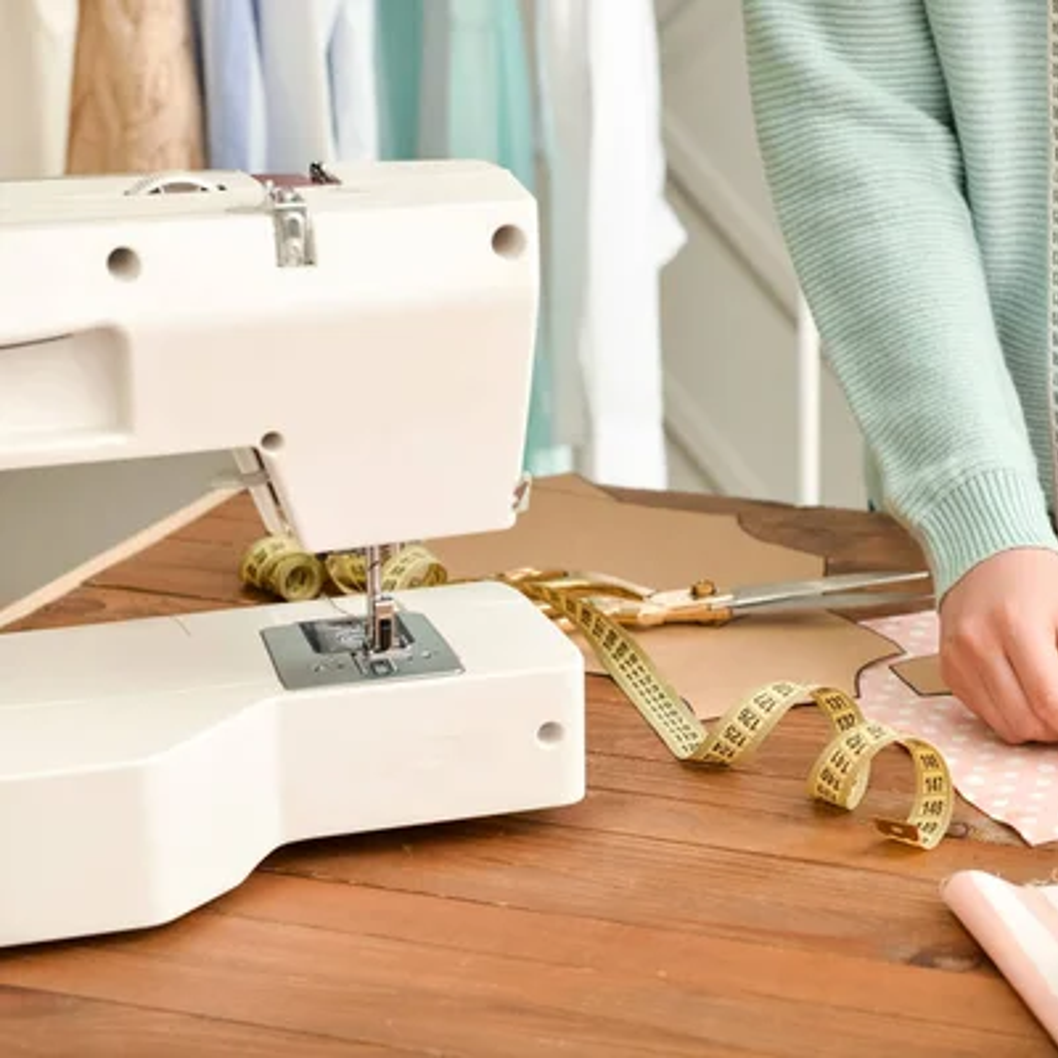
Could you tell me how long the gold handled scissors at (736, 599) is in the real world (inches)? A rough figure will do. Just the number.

9

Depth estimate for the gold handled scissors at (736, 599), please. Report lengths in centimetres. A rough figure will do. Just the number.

176

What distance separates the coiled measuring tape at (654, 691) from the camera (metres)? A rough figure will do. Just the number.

1.66

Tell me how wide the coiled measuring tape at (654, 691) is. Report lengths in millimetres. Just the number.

23

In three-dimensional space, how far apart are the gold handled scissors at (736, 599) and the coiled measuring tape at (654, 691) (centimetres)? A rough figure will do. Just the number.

12

